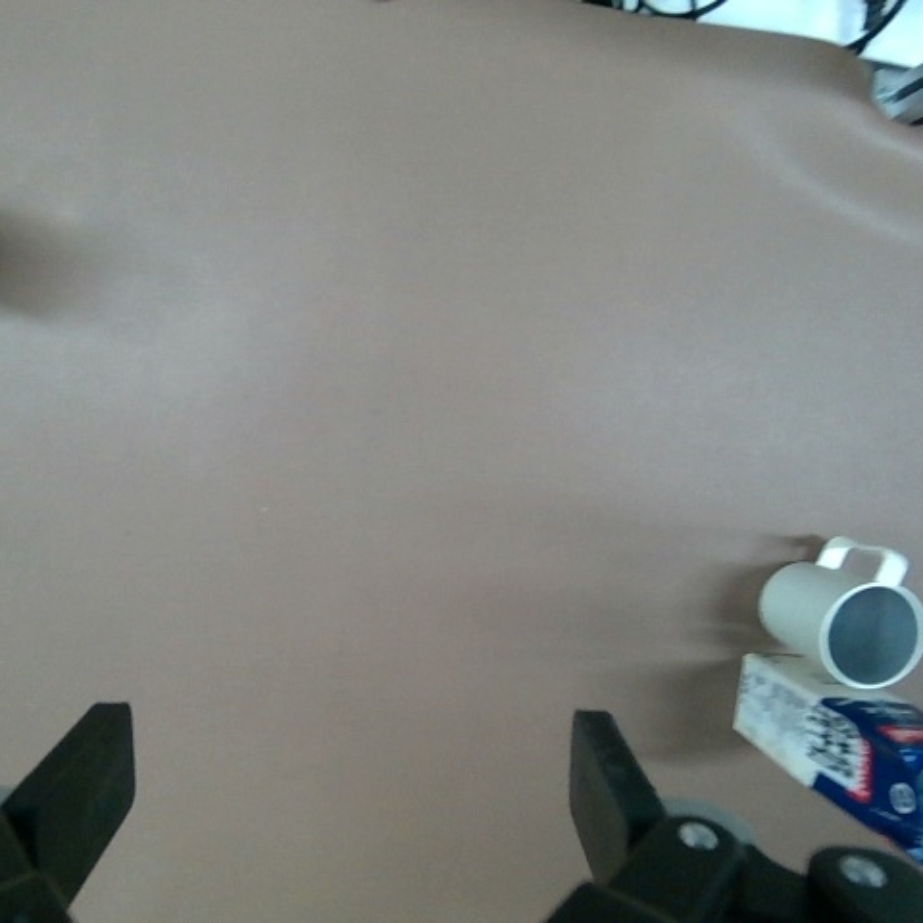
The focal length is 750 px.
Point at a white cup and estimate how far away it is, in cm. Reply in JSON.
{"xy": [852, 623], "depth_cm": 60.1}
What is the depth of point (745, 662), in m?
0.662
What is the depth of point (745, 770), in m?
0.672
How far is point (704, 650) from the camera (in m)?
0.661
